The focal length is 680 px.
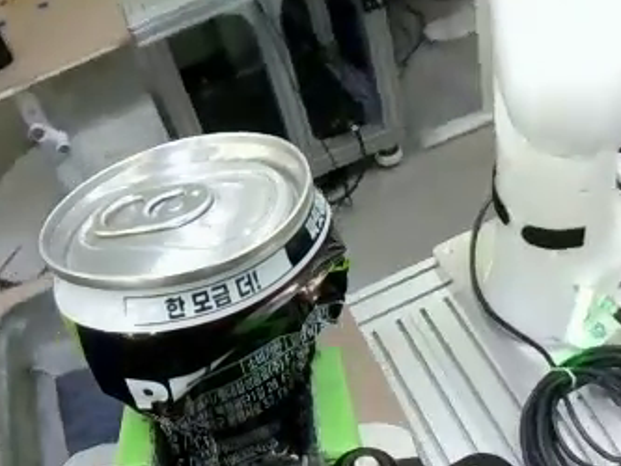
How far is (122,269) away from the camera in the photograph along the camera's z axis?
0.108m

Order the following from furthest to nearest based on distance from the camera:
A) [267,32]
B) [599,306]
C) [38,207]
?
[38,207], [267,32], [599,306]

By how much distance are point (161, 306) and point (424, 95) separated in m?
2.042

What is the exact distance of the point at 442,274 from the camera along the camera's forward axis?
769 millimetres

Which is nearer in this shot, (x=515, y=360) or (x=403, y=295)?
(x=515, y=360)

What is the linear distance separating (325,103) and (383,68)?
9.59 inches

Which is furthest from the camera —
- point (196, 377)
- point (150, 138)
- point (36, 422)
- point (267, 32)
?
point (150, 138)

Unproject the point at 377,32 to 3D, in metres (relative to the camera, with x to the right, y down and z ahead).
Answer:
(0.177, -0.499, 1.644)

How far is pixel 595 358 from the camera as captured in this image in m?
0.617

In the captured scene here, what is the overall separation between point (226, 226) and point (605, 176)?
49.8 cm

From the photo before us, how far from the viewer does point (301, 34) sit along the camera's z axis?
6.566ft

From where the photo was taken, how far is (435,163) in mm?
1847

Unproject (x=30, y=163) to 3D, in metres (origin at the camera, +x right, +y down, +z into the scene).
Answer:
(-1.029, -0.260, 2.340)

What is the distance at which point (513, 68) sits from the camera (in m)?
0.442

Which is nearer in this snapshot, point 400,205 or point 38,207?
point 400,205

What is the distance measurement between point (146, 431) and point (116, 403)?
481mm

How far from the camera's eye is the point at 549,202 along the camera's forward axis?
0.542 m

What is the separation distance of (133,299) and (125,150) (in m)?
1.703

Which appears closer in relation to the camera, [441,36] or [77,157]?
[77,157]

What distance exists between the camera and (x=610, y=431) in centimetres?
58.3

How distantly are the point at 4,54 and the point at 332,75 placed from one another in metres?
0.951

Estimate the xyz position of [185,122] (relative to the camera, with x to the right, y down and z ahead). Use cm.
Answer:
(-31.1, -28.0, 166.2)

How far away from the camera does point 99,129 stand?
1672 millimetres
